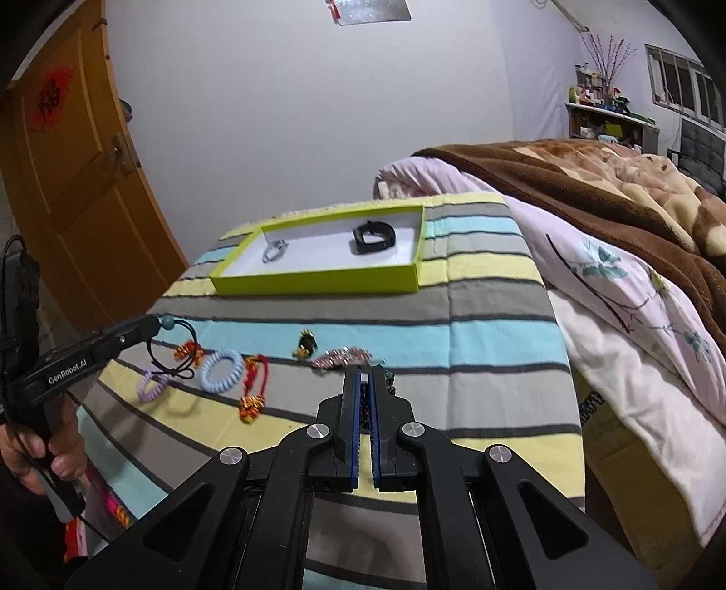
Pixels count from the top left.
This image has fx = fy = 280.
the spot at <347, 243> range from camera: 39 cm
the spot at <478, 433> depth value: 16 cm
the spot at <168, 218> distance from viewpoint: 118 cm
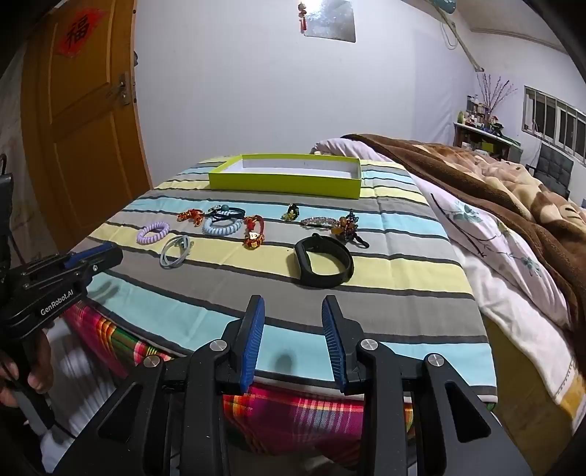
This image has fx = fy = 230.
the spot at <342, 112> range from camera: 140 cm
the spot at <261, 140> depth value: 138 cm
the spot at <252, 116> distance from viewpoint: 126 cm
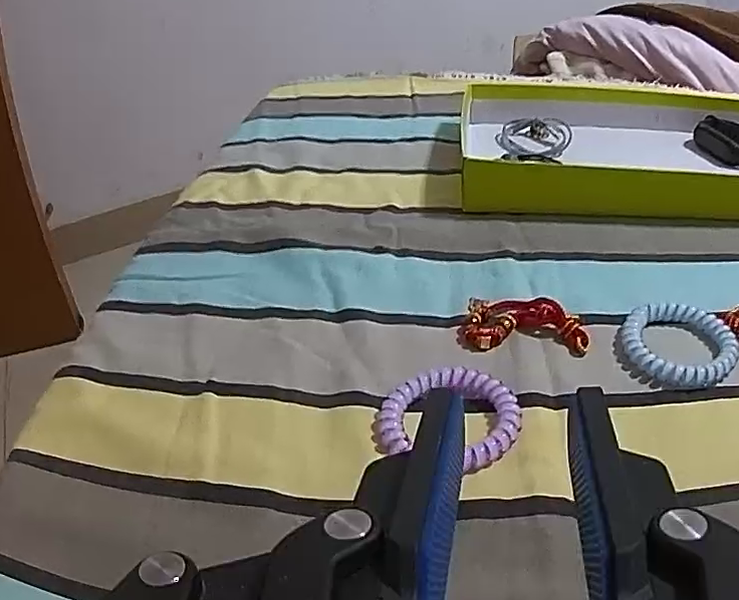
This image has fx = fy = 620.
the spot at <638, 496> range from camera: 8 cm
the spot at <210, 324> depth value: 29 cm
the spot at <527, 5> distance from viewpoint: 147 cm
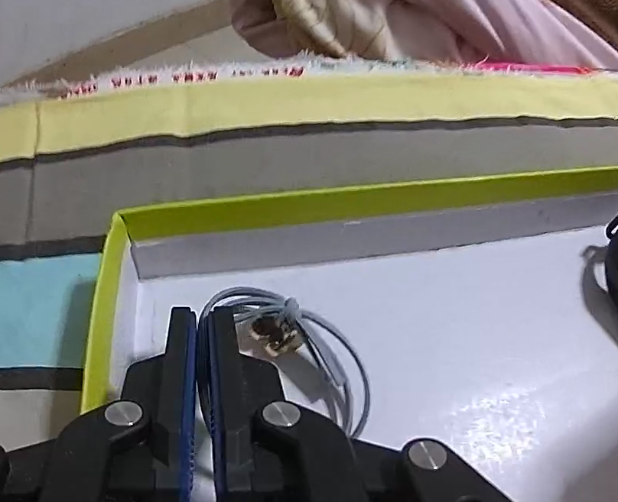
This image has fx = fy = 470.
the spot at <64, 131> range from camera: 19 cm
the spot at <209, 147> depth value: 19 cm
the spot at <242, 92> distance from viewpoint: 22 cm
